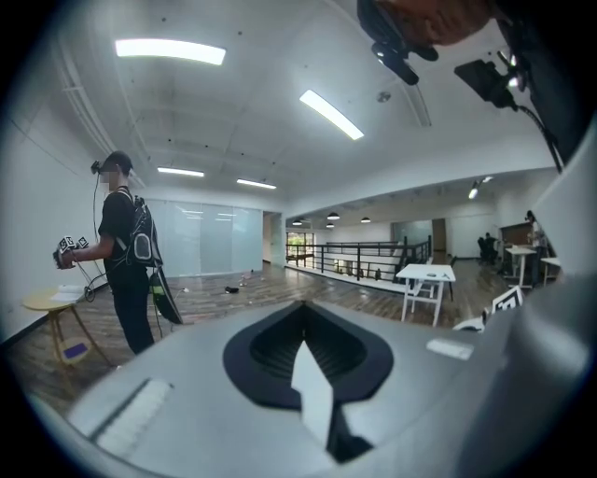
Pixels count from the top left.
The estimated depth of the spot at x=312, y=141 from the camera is 3.12 m.
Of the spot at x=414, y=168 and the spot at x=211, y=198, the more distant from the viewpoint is the spot at x=211, y=198.
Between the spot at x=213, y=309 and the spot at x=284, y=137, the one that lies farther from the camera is the spot at x=284, y=137.
